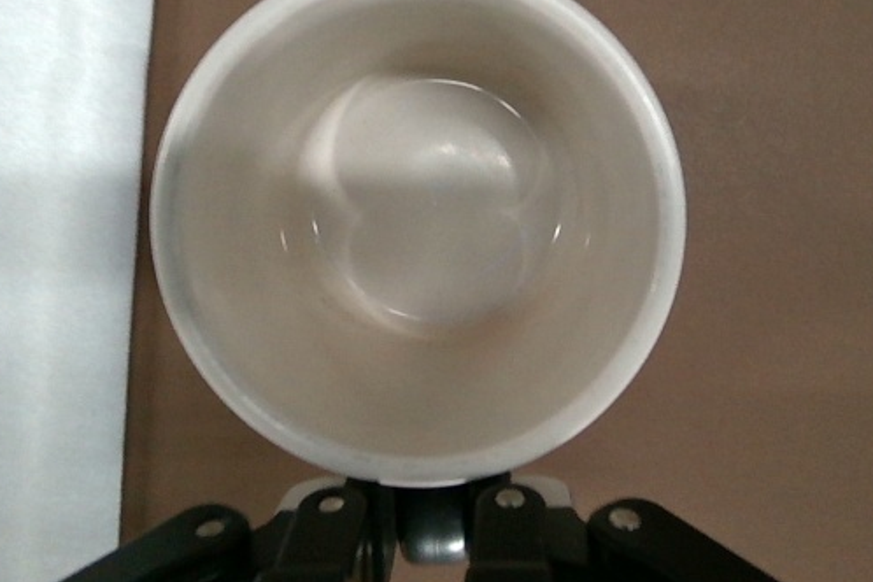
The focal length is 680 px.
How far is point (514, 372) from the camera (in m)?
0.150
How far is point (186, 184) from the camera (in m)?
0.125
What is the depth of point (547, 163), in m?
0.176
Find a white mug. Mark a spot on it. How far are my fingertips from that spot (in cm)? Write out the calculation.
Where the fingertips would meet: at (438, 446), depth ≈ 16.4 cm
White mug: at (418, 195), depth ≈ 17.7 cm
Forward = object depth - fingertip depth = 17.7 - 16.4 = 1.3 cm
Right of the fingertips ≈ -0.6 cm
Down from the fingertips ≈ -6.1 cm
Straight-line distance = √(forward² + right² + down²) = √(1.3² + (-0.6)² + (-6.1)²) = 6.3 cm
